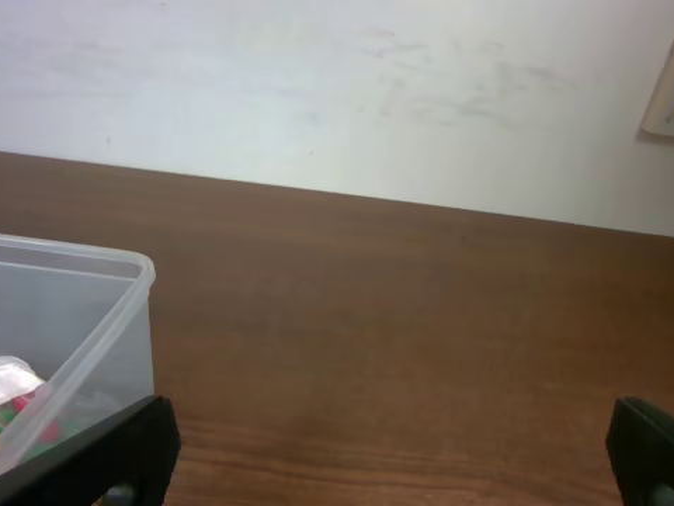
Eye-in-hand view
Question: Which direction and how far sideways to align the fingertips with the container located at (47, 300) in centimetres? Roughly is fine. Return JSON. Positive means left.
Answer: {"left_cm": 21}

Question: How far must the end effector move forward until its tips are level with the container in centimetres? Roughly is fine. Return JSON.
Answer: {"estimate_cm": 16}

